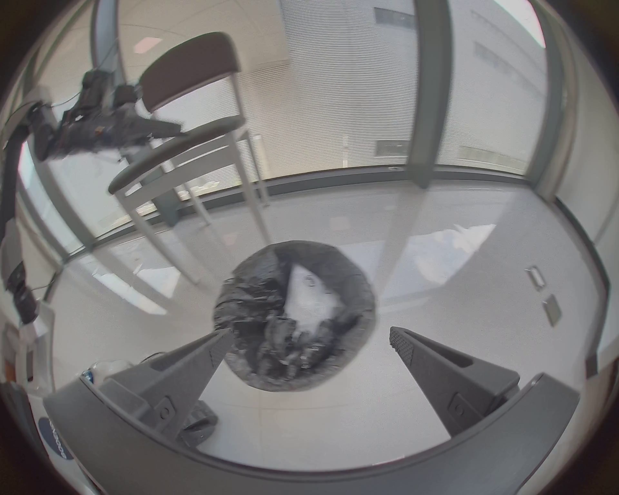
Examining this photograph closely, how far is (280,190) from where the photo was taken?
857mm

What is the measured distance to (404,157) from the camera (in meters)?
0.80

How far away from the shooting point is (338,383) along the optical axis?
1.046 feet

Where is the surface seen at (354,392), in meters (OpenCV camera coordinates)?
(0.105, 0.332, 0.300)

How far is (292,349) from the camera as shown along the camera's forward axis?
19.4cm

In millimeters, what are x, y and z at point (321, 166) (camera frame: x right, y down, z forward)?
(68, -442, 853)

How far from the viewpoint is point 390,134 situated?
0.71 metres

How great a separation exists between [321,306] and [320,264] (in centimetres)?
6.9

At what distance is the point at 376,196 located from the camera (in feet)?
2.48

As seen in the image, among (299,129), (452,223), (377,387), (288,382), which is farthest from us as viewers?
(299,129)

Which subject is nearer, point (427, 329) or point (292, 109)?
point (427, 329)

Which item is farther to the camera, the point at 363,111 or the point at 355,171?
the point at 355,171

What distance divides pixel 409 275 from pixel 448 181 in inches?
31.39

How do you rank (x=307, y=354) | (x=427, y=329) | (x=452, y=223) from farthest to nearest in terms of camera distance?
(x=452, y=223), (x=427, y=329), (x=307, y=354)

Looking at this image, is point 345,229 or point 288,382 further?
point 345,229

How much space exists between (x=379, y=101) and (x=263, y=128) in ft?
1.89

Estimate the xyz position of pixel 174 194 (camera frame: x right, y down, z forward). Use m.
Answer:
(-0.841, -0.331, 0.844)

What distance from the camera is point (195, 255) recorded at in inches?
26.14

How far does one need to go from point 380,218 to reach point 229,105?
2.772 feet

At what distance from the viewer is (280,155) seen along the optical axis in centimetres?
79.4

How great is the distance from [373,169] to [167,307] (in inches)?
45.72

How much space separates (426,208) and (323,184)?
519 millimetres

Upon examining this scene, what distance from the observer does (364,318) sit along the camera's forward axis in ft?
0.65
